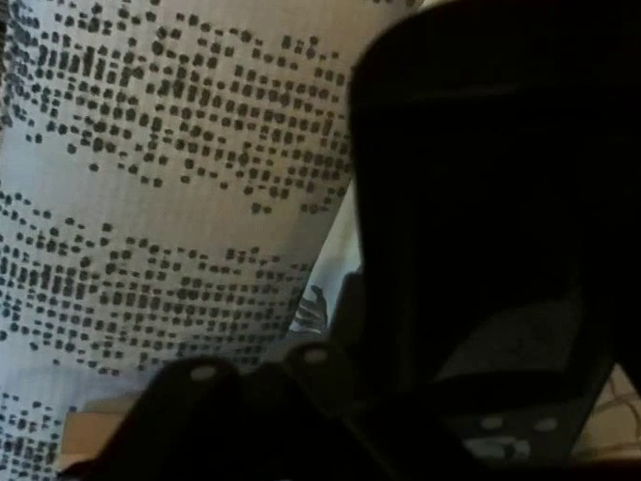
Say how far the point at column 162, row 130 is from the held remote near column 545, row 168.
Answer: roughly 29 cm
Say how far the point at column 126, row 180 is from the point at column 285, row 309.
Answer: roughly 12 cm
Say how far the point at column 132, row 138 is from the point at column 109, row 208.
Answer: roughly 4 cm
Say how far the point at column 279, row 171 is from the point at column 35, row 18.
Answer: roughly 14 cm
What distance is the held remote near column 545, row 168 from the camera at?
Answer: roughly 10 cm
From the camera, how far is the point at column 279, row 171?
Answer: roughly 38 cm
